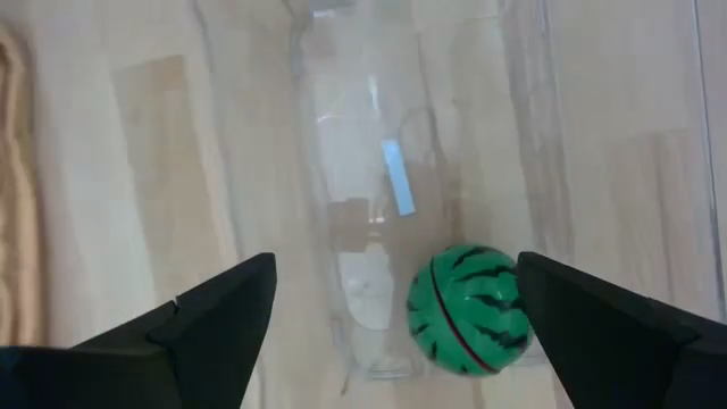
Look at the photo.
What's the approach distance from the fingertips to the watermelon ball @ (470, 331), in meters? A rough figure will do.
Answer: 0.03 meters ahead.
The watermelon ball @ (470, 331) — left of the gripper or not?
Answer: No.
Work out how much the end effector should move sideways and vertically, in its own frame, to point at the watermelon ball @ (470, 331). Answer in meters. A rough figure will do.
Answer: Go 0.03 meters right and 0.05 meters down.
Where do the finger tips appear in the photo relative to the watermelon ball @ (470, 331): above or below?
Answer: In the photo, the finger tips are above the watermelon ball @ (470, 331).
